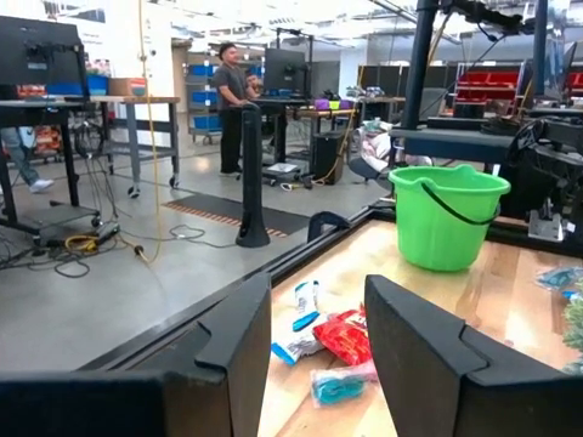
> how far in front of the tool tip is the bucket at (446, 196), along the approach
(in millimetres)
394 millimetres
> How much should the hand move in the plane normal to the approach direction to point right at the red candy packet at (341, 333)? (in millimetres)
Right by 45 millimetres and down by 177 millimetres
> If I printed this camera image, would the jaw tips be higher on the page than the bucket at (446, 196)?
No
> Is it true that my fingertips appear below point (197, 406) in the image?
No
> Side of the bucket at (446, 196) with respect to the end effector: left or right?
Right
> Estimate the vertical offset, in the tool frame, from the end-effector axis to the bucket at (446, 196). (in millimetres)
Down by 86 millimetres
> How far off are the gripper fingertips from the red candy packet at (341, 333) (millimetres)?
292 millimetres
